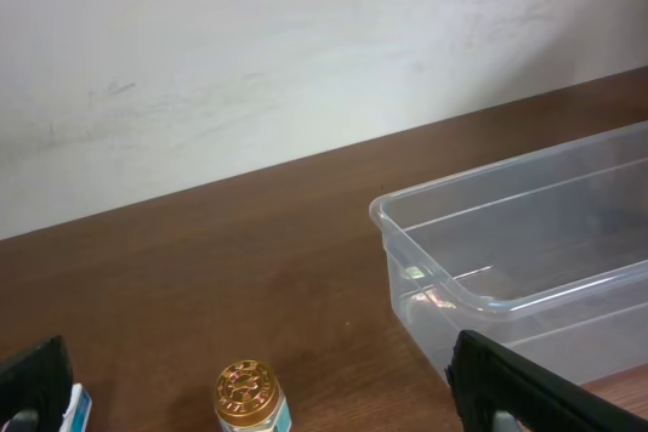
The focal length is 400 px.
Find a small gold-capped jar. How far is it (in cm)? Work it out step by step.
Position in the image: (251, 405)
Edges: (215, 396), (284, 396)
Apparent size = 284 - 215 = 69 px
Physical size ~ 4.0 cm
Distance = focal length * physical size / apparent size = 400 * 4.0 / 69 = 23.2 cm
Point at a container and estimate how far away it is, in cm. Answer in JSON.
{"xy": [518, 237], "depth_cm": 33.8}
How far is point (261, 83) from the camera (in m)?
0.578
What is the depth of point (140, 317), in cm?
37.9
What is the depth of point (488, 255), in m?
0.340
